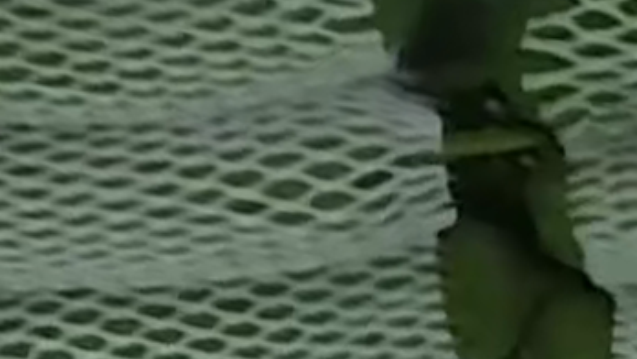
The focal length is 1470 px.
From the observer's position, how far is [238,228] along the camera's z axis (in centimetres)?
55.2

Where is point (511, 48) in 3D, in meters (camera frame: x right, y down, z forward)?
(0.070, -0.047, 0.530)

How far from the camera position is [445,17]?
24.60 inches

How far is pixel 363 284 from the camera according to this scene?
584 millimetres

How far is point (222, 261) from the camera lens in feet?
1.857

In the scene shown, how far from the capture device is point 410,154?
551 millimetres

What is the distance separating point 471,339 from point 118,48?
0.180 metres

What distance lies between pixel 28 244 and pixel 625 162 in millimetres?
226

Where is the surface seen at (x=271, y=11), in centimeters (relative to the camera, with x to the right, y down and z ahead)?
(-1.6, -5.8, 52.0)

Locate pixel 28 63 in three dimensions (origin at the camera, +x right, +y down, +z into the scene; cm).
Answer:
(-10.1, -4.0, 53.4)

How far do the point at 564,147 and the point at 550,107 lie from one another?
27 millimetres

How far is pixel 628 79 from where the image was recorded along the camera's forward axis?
514 mm

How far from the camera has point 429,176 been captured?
551 mm

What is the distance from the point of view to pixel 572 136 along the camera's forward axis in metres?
0.555

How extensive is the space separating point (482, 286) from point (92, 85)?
0.169 metres

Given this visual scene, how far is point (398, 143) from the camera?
54.8cm

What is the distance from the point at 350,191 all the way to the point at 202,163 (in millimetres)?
56

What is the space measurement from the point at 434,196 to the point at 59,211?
13.9 cm
